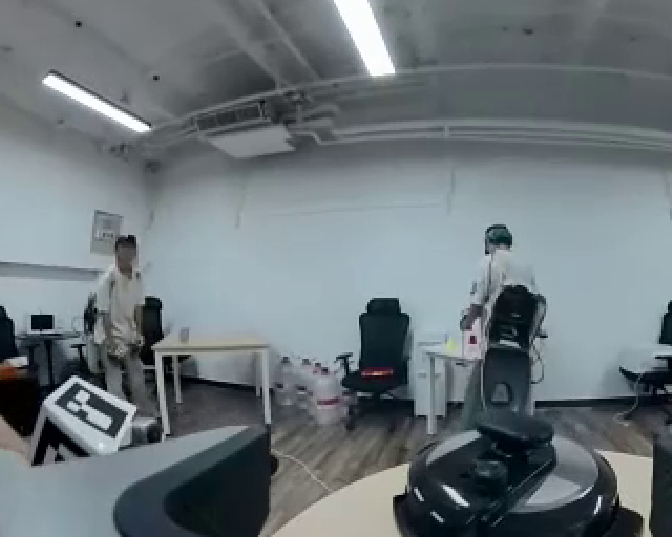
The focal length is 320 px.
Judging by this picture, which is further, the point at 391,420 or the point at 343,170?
the point at 343,170

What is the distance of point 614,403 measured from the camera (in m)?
2.27

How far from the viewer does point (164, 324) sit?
16.182 ft

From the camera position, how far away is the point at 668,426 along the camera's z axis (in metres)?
1.50

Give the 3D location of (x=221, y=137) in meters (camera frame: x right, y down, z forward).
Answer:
(-1.399, -1.510, 3.797)

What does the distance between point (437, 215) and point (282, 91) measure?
6.559ft

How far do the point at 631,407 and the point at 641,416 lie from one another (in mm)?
219

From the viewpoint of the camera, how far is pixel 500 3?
2226mm

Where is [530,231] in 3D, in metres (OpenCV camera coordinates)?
(1.991, -0.424, 2.883)

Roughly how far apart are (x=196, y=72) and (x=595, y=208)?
480.2cm

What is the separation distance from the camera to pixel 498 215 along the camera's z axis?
3042mm

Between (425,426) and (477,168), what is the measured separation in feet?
9.12

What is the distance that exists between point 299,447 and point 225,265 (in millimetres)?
2725

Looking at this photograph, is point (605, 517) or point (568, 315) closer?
point (605, 517)

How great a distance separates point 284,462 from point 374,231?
8.030ft

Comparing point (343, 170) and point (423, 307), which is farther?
point (343, 170)

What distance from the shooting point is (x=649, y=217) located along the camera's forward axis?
230.0cm

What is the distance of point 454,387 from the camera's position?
3.00 metres

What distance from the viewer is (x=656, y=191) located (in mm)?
2284

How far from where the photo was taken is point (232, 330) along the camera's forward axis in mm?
4319

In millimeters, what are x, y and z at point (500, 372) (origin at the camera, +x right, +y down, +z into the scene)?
(923, 615, 1602)
